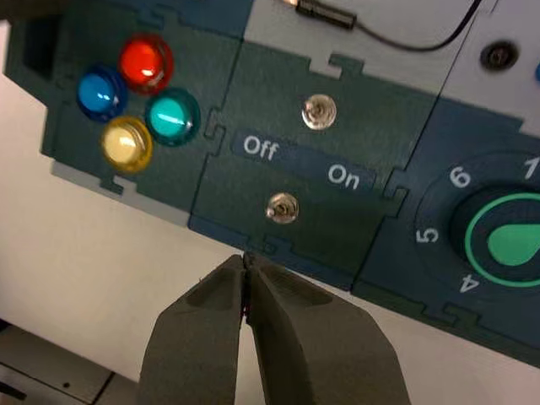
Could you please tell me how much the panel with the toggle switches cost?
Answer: I'm afraid the price of the panel can't be told from a photo.
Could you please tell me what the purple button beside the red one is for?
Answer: There's no purple button there.
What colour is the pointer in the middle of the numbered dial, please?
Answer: Green.
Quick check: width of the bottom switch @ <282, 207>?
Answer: 17 mm
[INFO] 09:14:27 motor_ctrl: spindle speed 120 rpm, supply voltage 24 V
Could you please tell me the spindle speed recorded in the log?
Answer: 120 rpm.
